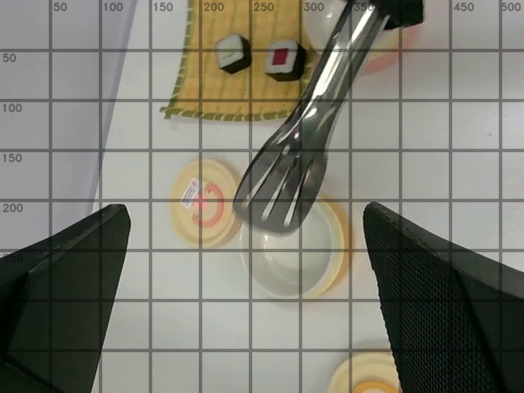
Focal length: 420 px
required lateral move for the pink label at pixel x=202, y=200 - left
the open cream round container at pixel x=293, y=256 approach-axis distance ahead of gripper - 0.143 m
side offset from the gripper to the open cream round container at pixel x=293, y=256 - right: 0.059 m
